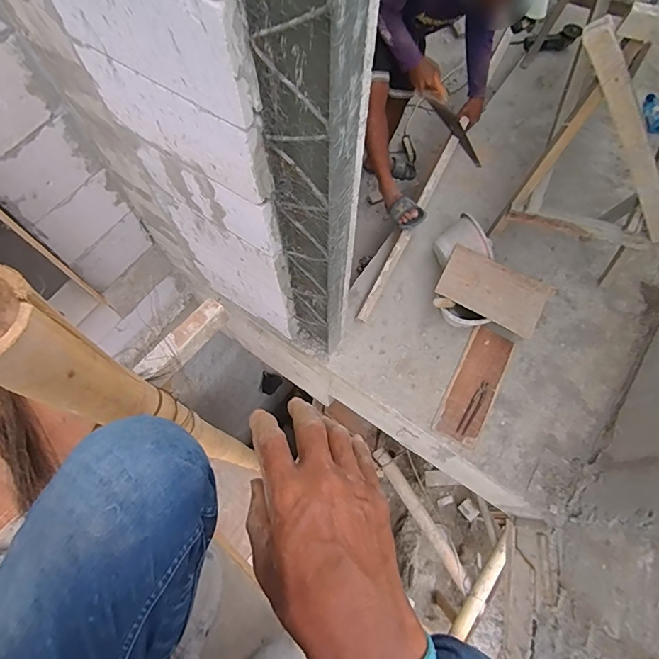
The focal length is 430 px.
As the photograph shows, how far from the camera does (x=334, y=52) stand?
538 millimetres

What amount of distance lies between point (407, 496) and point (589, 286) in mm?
1430

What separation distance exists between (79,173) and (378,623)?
1.349 meters

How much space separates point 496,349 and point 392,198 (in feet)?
2.282

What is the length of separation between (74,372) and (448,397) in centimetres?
131.4

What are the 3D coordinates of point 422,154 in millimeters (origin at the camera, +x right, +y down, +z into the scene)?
(473, -890, 2176)

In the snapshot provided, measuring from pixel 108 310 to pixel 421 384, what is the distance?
46.45 inches

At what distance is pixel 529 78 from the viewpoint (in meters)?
2.024

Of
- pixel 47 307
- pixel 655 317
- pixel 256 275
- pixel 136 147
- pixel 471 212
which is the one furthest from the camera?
pixel 471 212

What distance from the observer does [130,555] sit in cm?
29.4

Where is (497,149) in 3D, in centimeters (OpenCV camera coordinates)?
(75.6, -80.7, 192.5)

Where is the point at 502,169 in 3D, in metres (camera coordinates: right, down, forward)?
(0.761, -0.708, 1.890)

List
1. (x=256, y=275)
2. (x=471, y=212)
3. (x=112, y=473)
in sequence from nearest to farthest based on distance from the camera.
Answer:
(x=112, y=473)
(x=256, y=275)
(x=471, y=212)

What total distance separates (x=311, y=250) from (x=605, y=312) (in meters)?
1.259

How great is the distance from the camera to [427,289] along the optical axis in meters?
1.696

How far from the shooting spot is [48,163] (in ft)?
3.648

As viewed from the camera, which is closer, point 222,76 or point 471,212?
point 222,76

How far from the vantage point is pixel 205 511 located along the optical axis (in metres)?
0.343

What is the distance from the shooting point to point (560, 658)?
1240 millimetres

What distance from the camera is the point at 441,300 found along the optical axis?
148.0 cm

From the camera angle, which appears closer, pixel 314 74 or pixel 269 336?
pixel 314 74

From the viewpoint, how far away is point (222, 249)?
125.7cm

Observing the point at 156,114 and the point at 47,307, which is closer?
the point at 47,307
